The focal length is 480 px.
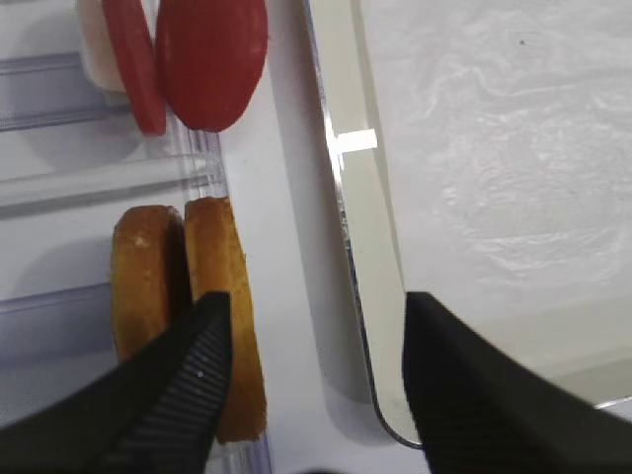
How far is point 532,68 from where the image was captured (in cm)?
28.5

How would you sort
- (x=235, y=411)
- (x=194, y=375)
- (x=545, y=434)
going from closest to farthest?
(x=545, y=434) → (x=194, y=375) → (x=235, y=411)

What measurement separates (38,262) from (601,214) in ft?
1.024

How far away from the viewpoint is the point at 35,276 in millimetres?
244

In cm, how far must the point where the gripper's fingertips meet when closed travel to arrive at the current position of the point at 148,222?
8.4

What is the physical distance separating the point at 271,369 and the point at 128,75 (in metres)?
0.162

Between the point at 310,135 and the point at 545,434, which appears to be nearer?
the point at 545,434

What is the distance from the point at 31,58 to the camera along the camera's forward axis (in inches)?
9.76

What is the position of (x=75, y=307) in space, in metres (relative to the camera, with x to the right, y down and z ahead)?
(-0.122, 0.047, 0.246)

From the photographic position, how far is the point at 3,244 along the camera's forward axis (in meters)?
0.242

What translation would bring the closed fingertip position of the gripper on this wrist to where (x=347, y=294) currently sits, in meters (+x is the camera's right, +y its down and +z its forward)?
(0.016, 0.016, 0.146)

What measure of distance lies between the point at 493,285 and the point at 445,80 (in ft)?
0.395

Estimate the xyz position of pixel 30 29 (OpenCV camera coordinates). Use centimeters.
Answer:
(-14.6, -9.5, 24.9)

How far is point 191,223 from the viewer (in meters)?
0.163

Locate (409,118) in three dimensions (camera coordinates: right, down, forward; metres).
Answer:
(0.052, -0.054, 0.273)

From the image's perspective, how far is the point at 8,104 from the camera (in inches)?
9.66

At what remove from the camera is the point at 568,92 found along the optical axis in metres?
0.288

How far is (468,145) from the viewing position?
278mm

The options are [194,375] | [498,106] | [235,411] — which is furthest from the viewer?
[498,106]

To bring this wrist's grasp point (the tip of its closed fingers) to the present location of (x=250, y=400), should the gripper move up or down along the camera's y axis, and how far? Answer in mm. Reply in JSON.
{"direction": "down", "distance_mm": 31}

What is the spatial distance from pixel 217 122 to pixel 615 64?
9.51 inches

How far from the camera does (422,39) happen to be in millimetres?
276

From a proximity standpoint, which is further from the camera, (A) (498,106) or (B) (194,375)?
(A) (498,106)

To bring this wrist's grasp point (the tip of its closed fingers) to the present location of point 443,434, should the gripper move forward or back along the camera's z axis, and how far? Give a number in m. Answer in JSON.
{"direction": "back", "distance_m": 0.031}

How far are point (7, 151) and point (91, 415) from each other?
225mm

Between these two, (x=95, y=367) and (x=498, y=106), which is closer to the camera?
(x=95, y=367)
